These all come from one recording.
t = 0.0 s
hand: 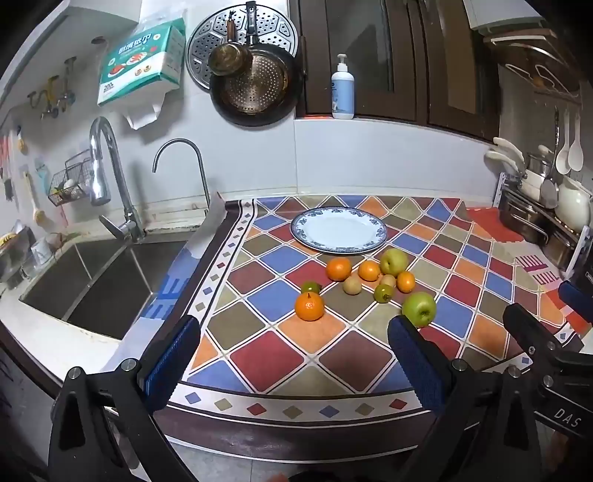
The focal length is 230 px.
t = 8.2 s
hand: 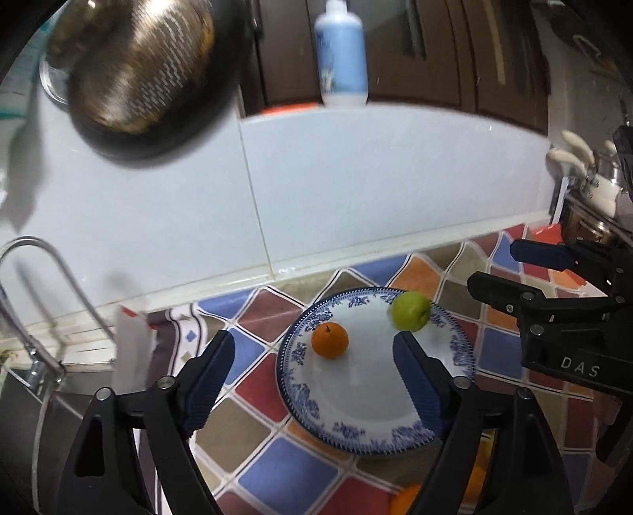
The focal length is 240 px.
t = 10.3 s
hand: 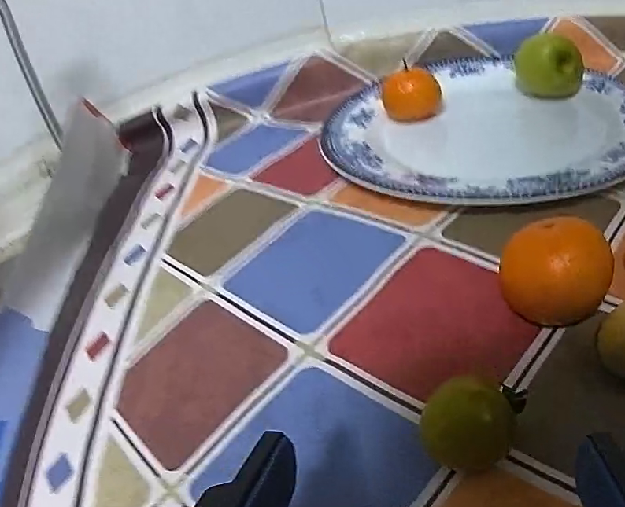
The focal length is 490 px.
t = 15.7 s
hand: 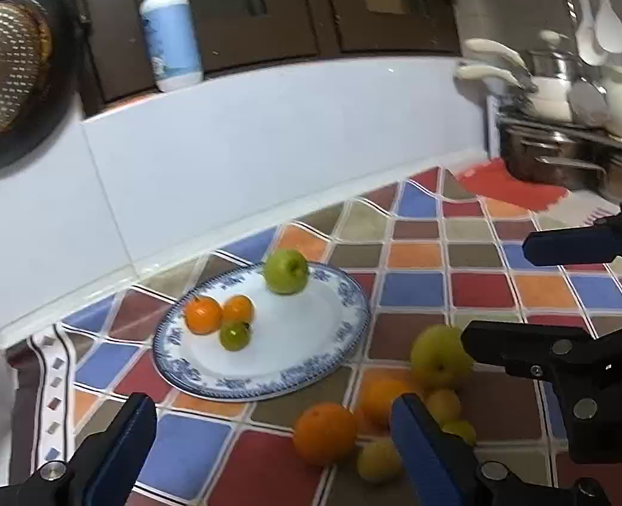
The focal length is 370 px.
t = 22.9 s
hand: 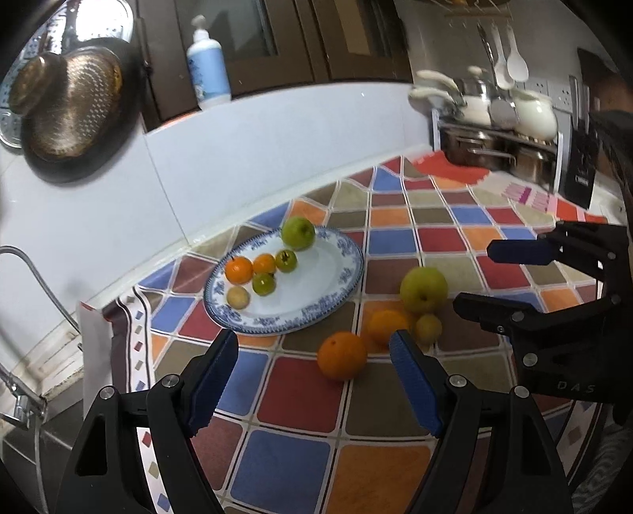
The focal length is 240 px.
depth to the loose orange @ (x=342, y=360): 17.7 cm.
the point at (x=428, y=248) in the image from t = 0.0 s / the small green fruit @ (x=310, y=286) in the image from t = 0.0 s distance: 29.7 cm.
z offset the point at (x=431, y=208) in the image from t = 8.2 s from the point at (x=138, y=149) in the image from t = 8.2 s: 14.9 cm.
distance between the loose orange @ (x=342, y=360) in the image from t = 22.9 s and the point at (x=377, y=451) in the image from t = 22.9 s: 7.9 cm.
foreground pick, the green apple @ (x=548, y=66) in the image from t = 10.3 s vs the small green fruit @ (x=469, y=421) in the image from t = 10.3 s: The small green fruit.
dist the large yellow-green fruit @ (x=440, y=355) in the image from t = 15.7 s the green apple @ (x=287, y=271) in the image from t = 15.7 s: 19.4 cm.
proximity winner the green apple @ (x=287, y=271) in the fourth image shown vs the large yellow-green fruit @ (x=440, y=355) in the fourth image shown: The large yellow-green fruit.
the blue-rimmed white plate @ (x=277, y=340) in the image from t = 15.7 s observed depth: 33.4 cm.
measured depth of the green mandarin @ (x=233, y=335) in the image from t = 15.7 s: 32.1 cm.
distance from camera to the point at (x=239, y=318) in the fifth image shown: 26.3 cm.
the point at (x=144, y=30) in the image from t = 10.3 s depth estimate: 38.4 cm.
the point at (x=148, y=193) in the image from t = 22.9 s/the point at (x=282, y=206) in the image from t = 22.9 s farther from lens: The point at (x=282, y=206) in the image from t = 22.9 s.
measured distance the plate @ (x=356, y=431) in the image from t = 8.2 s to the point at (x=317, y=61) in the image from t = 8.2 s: 42.8 cm.
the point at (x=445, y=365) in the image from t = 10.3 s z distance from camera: 16.2 cm.
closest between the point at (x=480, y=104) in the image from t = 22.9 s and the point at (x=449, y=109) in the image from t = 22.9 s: The point at (x=480, y=104) in the image from t = 22.9 s.
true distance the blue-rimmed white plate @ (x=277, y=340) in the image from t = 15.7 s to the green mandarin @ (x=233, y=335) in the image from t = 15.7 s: 4.1 cm.
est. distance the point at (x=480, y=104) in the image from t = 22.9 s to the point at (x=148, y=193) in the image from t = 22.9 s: 79.1 cm.
